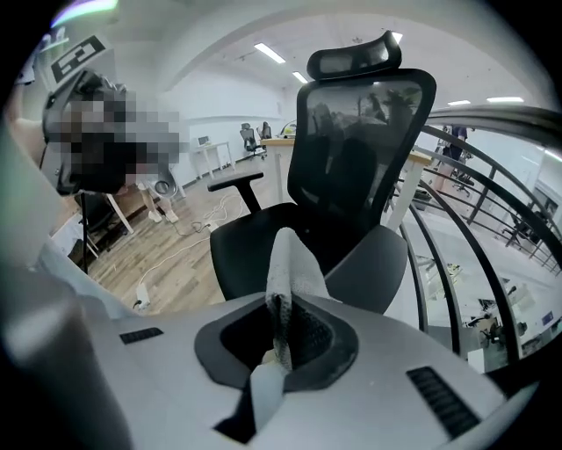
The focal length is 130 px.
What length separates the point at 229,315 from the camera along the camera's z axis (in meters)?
0.064

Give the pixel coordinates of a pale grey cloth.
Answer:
(290,264)

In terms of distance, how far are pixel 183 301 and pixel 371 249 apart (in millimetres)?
1072

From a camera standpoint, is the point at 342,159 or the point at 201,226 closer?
the point at 342,159

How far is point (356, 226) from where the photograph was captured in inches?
16.10

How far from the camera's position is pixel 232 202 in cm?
173.4

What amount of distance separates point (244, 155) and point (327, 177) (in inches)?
175.06

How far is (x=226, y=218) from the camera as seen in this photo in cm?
144.2

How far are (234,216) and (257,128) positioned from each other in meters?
3.371

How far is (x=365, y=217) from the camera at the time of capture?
368 millimetres

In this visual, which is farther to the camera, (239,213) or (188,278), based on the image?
(239,213)

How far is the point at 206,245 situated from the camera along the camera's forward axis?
1.118 m

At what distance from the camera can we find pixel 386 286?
0.427ft

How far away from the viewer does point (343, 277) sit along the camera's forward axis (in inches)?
5.70

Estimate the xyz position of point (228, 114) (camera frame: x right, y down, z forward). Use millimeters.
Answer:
(-1499, -3098, 2871)

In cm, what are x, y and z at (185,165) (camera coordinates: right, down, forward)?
(-218.2, -137.0, 243.0)

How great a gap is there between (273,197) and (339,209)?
0.489 metres

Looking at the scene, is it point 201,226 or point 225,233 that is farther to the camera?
point 201,226
